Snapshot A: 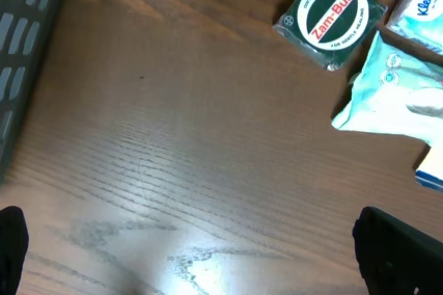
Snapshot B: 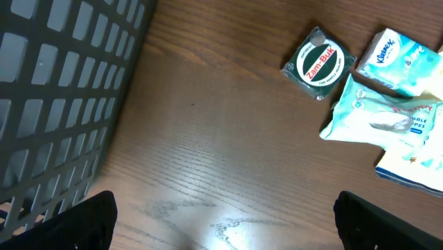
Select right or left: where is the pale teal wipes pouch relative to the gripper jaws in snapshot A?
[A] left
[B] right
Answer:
B
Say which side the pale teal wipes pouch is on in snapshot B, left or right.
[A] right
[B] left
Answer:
A
